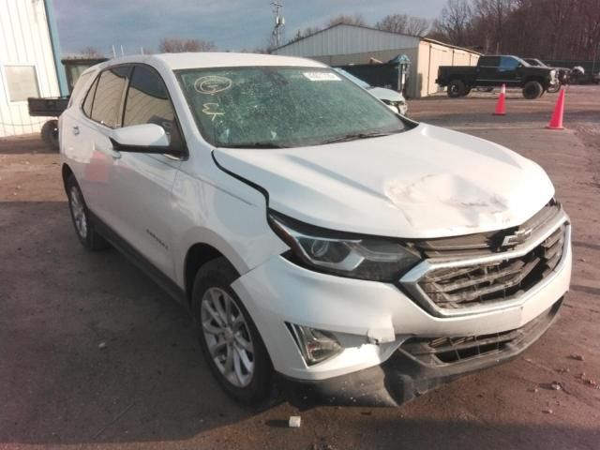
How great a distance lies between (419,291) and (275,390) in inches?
34.8

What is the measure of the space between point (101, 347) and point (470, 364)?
2.37 metres

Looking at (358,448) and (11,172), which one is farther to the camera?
(11,172)

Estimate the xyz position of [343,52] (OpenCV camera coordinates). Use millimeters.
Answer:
(3554, -14102, 41438)

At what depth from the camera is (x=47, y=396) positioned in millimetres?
2902

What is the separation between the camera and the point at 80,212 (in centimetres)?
512

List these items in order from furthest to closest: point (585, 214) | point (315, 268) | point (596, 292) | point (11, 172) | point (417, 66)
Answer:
1. point (417, 66)
2. point (11, 172)
3. point (585, 214)
4. point (596, 292)
5. point (315, 268)

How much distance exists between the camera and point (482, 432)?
2.52 metres

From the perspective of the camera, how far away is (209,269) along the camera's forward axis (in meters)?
2.62

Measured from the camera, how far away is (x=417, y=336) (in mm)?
2166

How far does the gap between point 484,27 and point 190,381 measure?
82339mm

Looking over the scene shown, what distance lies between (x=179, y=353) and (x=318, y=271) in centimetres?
159

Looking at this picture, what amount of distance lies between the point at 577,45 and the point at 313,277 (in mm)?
75731

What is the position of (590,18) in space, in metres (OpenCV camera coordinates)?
(36.20, -25.79, 63.41)

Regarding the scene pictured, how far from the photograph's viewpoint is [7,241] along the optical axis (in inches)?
219

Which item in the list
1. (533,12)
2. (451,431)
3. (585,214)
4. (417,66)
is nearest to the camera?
(451,431)

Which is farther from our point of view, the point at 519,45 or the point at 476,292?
the point at 519,45

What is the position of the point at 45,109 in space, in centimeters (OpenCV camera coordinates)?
(-577, -263, 1152)

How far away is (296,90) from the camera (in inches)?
139

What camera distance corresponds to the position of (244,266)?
2.32m

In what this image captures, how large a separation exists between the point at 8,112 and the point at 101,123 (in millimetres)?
12080

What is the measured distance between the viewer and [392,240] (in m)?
2.13

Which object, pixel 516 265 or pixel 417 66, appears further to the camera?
pixel 417 66
